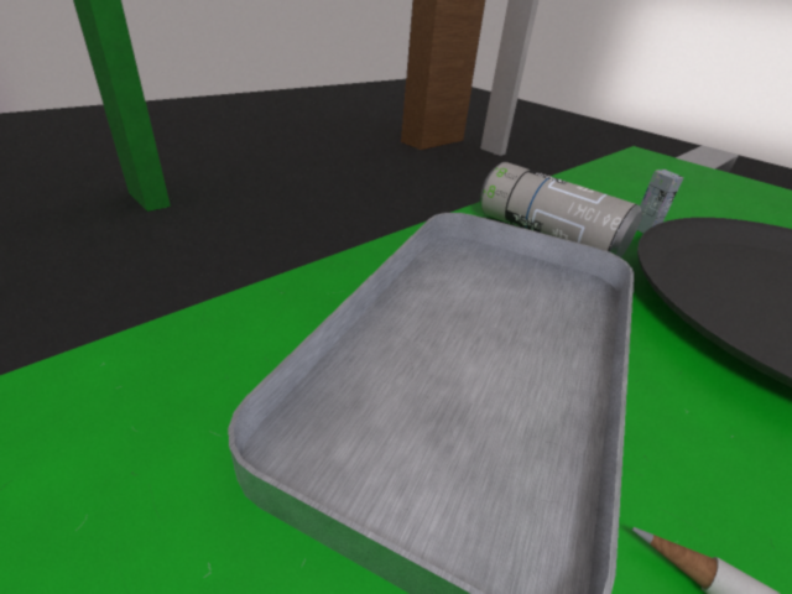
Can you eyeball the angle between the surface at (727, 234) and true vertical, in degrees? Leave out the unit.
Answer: 59
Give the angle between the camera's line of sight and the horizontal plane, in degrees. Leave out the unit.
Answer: 35
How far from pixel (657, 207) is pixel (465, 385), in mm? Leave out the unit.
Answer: 303
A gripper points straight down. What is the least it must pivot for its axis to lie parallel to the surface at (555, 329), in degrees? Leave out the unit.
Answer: 90
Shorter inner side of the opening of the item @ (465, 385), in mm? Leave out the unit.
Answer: 158
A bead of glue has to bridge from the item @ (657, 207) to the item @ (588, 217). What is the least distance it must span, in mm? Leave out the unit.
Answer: 55
